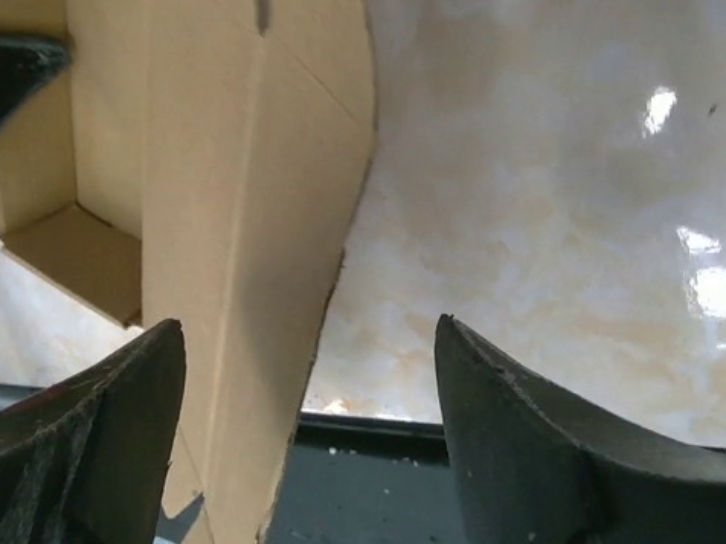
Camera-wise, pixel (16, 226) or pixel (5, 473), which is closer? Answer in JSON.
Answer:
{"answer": "pixel (5, 473)"}
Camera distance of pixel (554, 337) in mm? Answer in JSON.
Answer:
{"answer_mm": 211}
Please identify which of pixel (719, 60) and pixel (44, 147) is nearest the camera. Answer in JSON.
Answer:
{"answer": "pixel (719, 60)"}
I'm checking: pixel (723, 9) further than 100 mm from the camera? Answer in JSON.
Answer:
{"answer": true}
